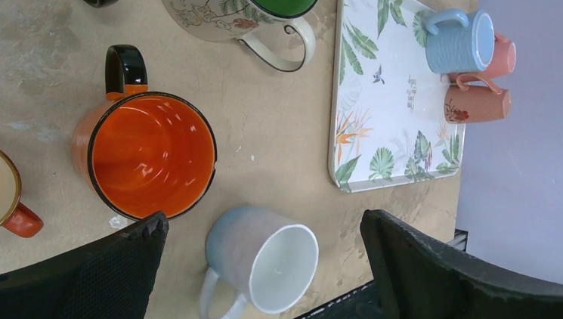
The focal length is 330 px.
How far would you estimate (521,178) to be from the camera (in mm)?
727

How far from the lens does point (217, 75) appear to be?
0.34 meters

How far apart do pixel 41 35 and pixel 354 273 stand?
50.4 cm

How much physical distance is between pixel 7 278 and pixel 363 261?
0.53m

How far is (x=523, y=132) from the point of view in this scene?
0.72 meters

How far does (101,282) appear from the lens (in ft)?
0.32

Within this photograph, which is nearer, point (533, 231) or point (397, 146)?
point (397, 146)

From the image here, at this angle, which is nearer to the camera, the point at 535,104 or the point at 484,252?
the point at 535,104

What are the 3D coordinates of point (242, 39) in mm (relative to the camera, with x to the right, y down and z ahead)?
(-39, -120, 327)

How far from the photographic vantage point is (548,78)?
677 mm

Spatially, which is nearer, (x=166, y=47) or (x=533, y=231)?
(x=166, y=47)

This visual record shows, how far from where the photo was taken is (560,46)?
2.165 ft

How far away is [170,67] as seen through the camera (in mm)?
304

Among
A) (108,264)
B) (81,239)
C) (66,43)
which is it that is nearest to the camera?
(108,264)

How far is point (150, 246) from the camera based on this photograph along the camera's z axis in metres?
0.13

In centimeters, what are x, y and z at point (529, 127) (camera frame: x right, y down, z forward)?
(55.4, -7.2, 70.7)

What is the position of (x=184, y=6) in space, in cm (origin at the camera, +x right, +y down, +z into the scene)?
(-8.0, -12.7, 27.2)

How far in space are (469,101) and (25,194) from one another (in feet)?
2.30

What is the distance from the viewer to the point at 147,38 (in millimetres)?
288

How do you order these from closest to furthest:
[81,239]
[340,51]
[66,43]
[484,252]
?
[66,43] < [81,239] < [340,51] < [484,252]

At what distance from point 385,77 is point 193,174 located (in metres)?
0.38

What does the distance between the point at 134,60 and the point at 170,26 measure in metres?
0.10

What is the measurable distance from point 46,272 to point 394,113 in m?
0.54
